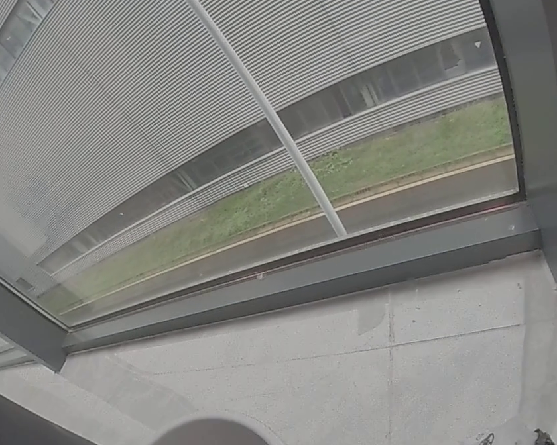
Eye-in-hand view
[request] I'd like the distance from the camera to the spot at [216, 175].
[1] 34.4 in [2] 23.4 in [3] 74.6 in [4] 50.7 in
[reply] 2
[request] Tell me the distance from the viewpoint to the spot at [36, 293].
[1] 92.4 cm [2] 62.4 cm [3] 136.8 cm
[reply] 1
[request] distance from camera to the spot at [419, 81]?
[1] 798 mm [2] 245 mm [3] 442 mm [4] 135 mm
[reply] 3
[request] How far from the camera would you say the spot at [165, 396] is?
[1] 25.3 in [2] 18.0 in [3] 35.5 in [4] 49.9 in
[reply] 1
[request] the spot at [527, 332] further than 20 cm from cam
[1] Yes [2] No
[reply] 1
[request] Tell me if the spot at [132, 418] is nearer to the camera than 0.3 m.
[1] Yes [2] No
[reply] 2
